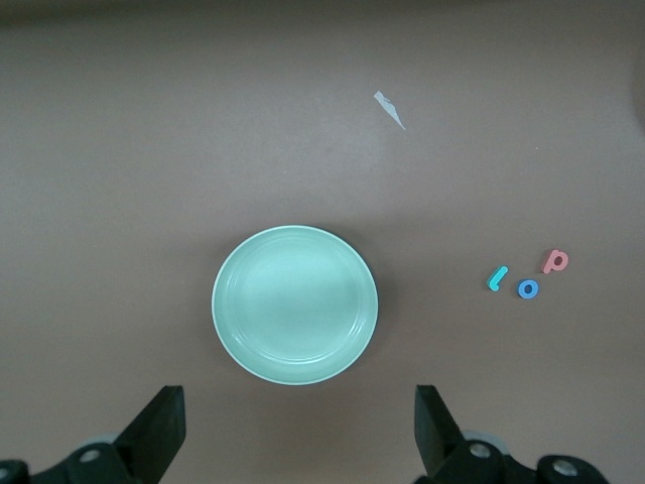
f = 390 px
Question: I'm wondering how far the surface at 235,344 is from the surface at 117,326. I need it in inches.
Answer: ~6.1 inches.

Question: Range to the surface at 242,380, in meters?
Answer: ~0.506 meters.

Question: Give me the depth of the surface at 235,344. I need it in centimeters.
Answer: ~47.9 centimeters.

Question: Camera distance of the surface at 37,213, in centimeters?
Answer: ~46.7 centimeters.

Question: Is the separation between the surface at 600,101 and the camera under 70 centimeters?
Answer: Yes.

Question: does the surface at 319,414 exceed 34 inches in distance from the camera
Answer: No.

